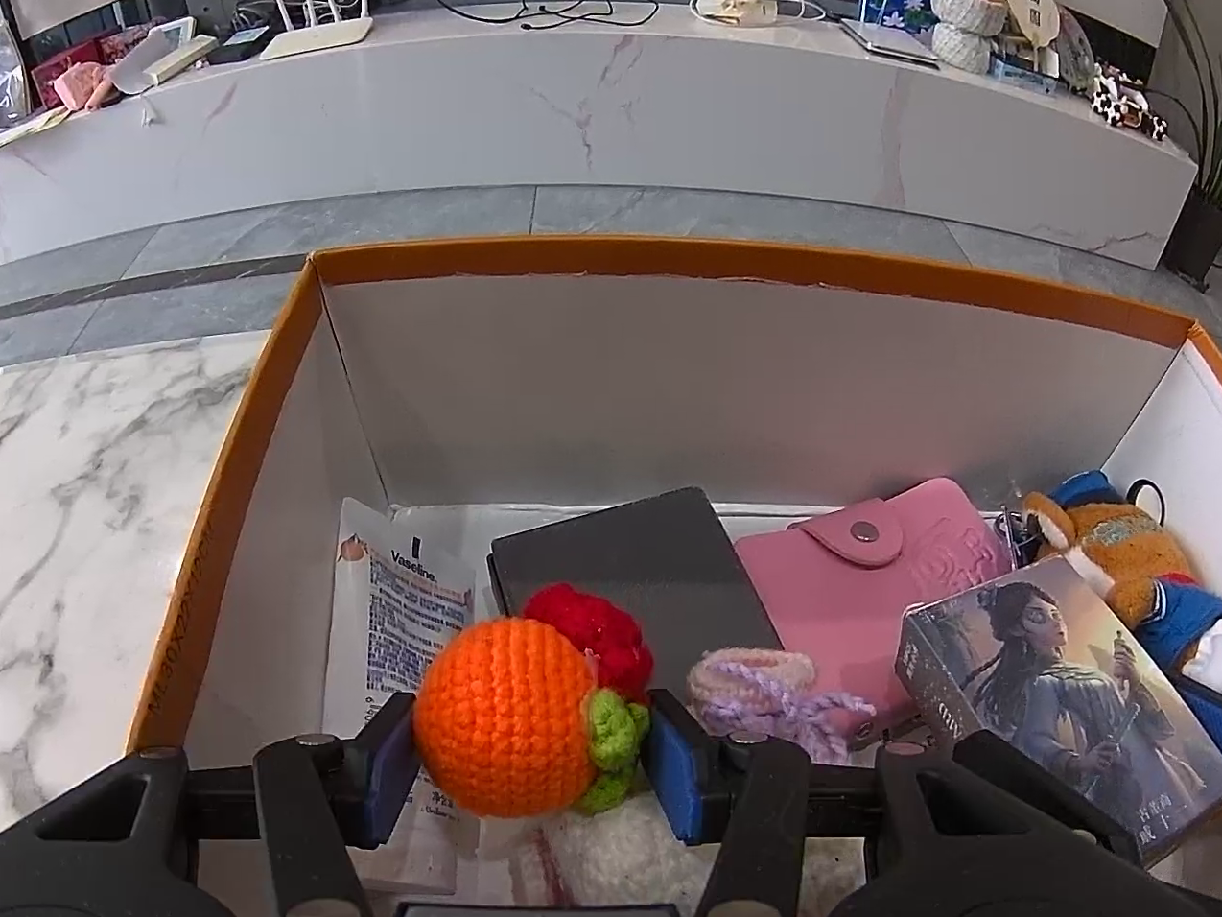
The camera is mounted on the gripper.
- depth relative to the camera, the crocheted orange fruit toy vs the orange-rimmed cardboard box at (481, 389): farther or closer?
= closer
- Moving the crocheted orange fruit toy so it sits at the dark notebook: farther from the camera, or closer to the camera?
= farther
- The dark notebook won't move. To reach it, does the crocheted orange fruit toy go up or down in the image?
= up
